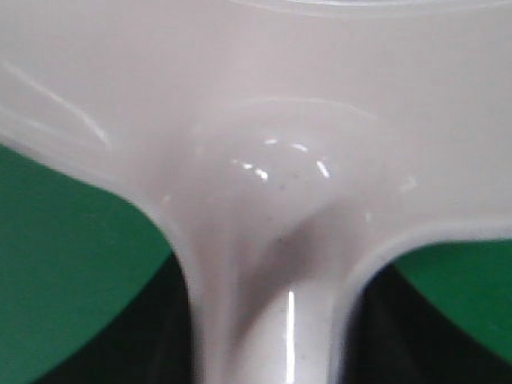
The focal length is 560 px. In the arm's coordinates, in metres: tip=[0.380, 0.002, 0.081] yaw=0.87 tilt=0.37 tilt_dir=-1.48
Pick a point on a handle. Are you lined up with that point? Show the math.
Handle: pixel (265, 341)
Spot straight below the gripper: (273, 273)
Offset right in the picture ≈ 0.003 m
Offset up in the picture ≈ 0.003 m
Picture right, in the arm's axes = (cos(yaw), sin(yaw)) = (cos(0.87), sin(0.87)) = (0.645, 0.764)
Picture up, in the arm's axes = (-sin(yaw), cos(yaw)) = (-0.764, 0.645)
Move = offset right × picture right + offset up × picture up = 0.003 × (0.645, 0.764) + 0.003 × (-0.764, 0.645) = (0.000, 0.004) m
New position = tip + move = (0.380, 0.002) + (0.000, 0.004) = (0.380, 0.006) m
Length of the move = √(0.000² + 0.004²) = 0.004 m
Lined up (within 0.02 m)? 0.004 < 0.02, so yes
